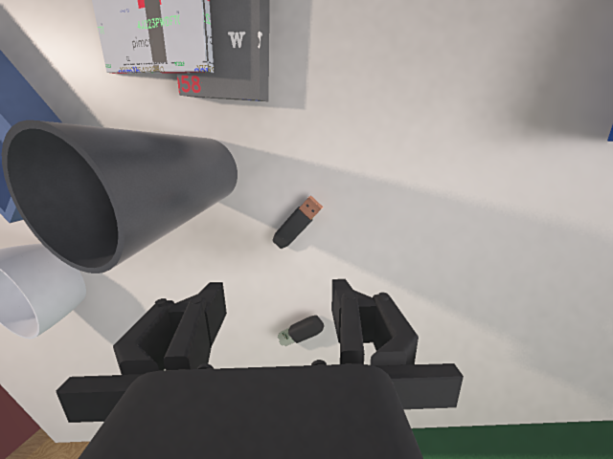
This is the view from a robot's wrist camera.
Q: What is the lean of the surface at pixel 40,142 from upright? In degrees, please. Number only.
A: 6
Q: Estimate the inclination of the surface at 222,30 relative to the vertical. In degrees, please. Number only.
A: 90
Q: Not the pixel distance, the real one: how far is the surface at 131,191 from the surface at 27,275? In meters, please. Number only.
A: 0.266
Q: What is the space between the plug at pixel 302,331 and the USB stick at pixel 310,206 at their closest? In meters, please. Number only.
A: 0.064
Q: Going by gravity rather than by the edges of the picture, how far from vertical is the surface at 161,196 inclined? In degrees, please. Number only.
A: 6
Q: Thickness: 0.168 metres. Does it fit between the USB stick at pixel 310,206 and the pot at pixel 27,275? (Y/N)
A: Y
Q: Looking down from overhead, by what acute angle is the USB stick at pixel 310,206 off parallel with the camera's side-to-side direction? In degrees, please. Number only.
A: 50
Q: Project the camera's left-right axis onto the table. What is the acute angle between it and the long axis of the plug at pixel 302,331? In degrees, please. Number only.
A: 40
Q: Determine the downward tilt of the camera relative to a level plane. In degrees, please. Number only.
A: 62
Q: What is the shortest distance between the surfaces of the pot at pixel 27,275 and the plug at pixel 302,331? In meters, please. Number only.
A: 0.248
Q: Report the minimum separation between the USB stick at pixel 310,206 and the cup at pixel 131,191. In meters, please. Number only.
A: 0.045
